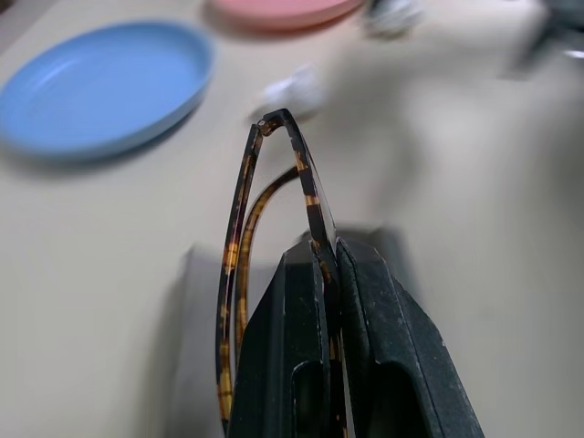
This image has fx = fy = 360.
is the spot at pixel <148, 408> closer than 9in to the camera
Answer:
yep
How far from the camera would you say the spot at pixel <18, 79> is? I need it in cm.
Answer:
35.5cm
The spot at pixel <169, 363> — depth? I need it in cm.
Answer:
18.1cm
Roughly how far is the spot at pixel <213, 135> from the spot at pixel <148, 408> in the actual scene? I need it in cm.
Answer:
19.5cm
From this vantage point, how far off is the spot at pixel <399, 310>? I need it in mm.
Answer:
66mm
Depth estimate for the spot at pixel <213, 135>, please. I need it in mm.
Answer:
286mm
